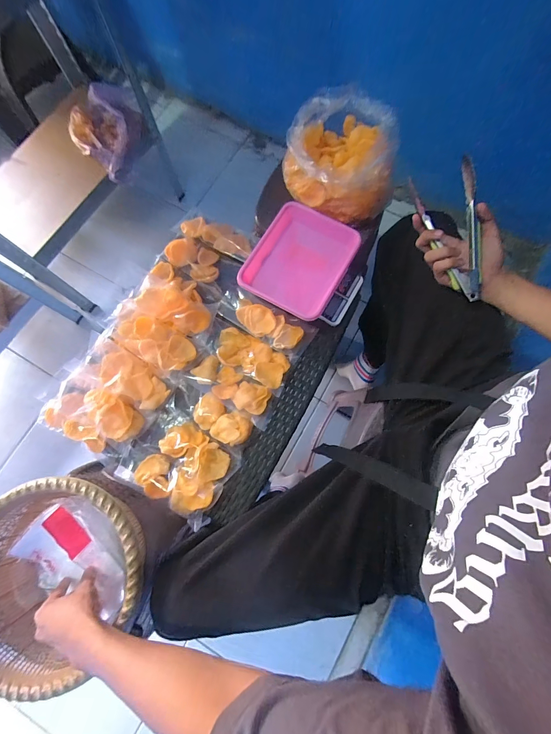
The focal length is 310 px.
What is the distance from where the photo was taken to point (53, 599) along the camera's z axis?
44.4cm

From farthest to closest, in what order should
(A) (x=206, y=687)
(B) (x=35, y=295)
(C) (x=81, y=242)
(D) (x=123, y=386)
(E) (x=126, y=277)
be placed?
1. (E) (x=126, y=277)
2. (C) (x=81, y=242)
3. (B) (x=35, y=295)
4. (D) (x=123, y=386)
5. (A) (x=206, y=687)

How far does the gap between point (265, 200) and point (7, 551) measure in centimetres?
81.5

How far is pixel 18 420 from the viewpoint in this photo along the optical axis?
109.8cm

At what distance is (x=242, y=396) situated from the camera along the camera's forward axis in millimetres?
590

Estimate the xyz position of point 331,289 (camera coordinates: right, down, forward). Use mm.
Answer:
(109, -150, 600)

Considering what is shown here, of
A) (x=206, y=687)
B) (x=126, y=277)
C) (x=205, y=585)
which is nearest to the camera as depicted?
(x=206, y=687)

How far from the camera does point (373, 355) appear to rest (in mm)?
847

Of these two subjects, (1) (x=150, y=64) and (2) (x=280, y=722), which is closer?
(2) (x=280, y=722)

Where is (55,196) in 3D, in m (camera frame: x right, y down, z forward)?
(-0.668, -0.520, 0.942)

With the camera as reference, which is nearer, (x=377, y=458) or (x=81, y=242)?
(x=377, y=458)

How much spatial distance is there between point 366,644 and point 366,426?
2.607ft

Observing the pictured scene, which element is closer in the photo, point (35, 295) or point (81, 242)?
point (35, 295)

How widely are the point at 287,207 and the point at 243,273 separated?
17.9 cm

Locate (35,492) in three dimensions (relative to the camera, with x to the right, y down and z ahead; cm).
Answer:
(-35.5, 18.5, 45.7)

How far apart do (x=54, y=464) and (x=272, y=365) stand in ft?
3.357

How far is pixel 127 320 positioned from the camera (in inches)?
23.65

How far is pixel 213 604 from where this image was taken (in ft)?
1.411

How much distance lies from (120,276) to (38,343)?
439 mm

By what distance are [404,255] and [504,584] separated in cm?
61.0

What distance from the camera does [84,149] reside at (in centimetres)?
94.9

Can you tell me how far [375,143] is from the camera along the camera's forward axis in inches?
24.31

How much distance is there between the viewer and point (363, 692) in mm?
239
